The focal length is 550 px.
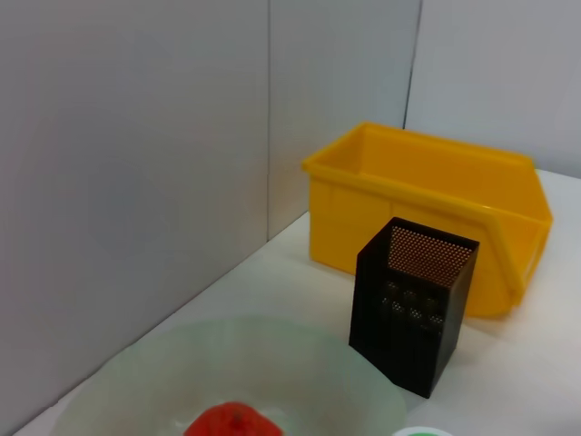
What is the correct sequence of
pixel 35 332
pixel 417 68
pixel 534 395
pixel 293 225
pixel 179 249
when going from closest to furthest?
pixel 35 332 < pixel 534 395 < pixel 179 249 < pixel 293 225 < pixel 417 68

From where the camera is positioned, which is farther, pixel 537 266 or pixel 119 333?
pixel 537 266

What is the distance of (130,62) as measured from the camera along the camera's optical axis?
1.273 feet

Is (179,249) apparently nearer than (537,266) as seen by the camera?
Yes

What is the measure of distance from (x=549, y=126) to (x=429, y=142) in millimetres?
337

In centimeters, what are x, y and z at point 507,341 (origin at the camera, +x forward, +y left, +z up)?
(49.9, -19.9, -10.8)

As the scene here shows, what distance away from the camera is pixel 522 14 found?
78.2 centimetres

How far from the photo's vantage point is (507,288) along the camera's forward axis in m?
0.48

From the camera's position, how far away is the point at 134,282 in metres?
0.46

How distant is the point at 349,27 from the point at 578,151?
41.7 centimetres

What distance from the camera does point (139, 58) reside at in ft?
1.29

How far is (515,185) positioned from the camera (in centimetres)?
56.7

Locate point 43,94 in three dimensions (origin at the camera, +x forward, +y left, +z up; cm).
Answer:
(33.8, 14.6, 7.7)

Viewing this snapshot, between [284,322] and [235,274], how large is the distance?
16.2 cm

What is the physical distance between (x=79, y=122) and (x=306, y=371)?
0.24m

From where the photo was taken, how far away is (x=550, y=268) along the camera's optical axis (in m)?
0.60

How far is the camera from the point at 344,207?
537mm

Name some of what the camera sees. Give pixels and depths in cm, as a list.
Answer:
- pen holder (414, 303): 40.2 cm
- yellow bin (427, 194): 47.9 cm
